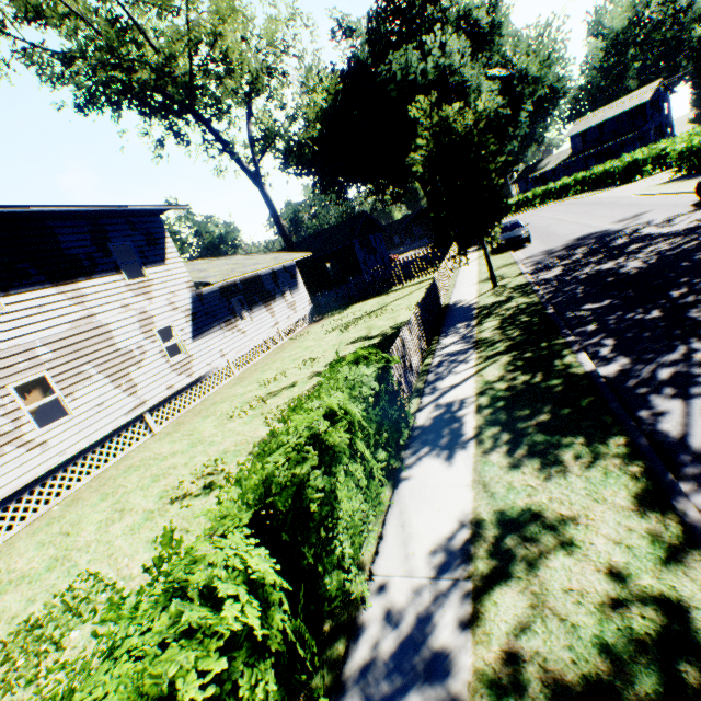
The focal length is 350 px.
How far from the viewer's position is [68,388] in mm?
10977

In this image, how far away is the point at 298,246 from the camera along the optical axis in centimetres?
3528

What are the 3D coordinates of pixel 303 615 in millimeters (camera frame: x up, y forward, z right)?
(-2972, 3938, -523)

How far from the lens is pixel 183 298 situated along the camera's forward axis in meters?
15.7

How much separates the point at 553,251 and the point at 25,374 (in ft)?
71.1

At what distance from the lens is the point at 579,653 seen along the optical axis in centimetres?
270

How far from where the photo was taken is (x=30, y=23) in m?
19.8

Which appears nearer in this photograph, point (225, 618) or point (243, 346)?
point (225, 618)

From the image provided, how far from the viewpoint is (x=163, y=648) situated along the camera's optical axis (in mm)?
2316

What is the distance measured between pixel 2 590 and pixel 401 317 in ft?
48.0

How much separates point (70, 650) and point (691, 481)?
316 inches

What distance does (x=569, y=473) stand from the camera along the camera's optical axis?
432cm

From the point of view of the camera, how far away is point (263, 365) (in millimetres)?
17781

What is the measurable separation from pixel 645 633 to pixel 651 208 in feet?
75.6

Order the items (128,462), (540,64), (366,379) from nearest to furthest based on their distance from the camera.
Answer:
(366,379)
(128,462)
(540,64)

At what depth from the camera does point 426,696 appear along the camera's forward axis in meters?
2.81

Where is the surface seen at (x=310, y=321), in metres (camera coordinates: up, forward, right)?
(2.11, 25.45, -2.90)

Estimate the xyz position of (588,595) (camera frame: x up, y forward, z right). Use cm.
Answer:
(-212, 304, 206)

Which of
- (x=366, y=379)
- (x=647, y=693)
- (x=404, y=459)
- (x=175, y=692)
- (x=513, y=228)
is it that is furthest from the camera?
(x=513, y=228)

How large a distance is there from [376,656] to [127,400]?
489 inches

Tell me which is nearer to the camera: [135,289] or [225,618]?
[225,618]

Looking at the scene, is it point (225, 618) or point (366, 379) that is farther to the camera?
point (366, 379)

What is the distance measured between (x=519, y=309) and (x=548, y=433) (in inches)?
260
